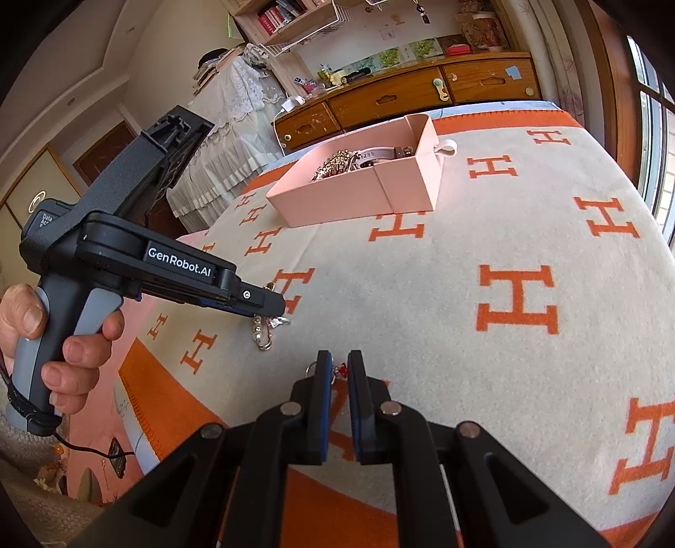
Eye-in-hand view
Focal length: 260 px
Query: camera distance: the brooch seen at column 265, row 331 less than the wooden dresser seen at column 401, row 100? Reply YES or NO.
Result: YES
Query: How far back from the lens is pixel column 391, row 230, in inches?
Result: 7.7 in
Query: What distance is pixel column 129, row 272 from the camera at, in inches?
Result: 3.4 in
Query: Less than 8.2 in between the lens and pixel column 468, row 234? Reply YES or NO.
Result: YES
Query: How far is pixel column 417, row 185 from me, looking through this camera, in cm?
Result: 17.6 cm
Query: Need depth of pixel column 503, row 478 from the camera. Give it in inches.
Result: 1.8 in
